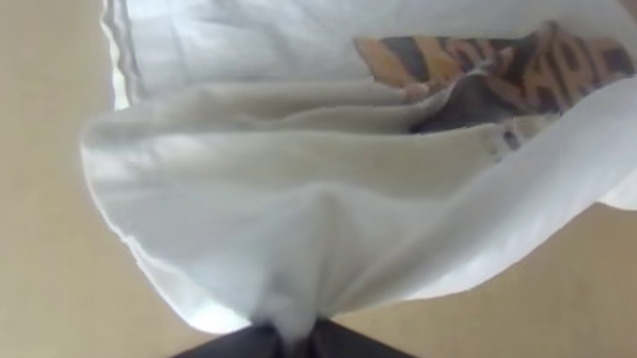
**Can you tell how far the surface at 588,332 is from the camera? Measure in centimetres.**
30.7 cm

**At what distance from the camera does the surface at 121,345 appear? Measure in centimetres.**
22.7 cm

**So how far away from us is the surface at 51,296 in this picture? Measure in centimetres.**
22.7 cm

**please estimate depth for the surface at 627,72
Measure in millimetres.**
445 mm

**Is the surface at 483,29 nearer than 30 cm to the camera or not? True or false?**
false

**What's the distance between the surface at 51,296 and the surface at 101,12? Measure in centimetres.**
20.4 cm

